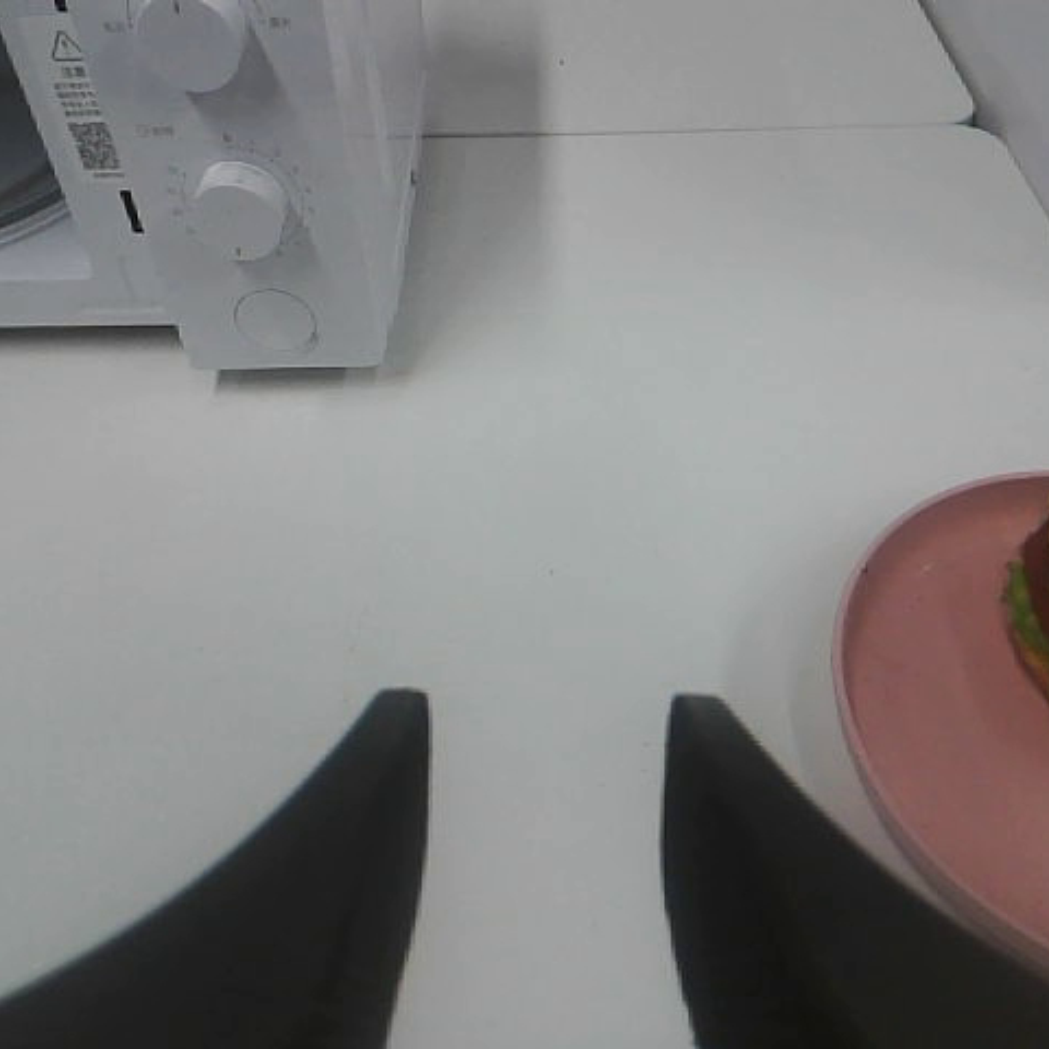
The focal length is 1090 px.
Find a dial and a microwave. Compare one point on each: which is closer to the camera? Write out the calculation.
Dial: at (191, 38), depth ≈ 35.2 cm
Microwave: at (195, 164), depth ≈ 39.0 cm
Depths: 35.2 < 39.0
Closer to the camera: dial
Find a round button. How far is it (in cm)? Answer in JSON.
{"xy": [274, 317], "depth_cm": 43.9}
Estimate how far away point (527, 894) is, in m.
0.327
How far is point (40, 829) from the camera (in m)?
0.339
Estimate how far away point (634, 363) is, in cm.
48.7
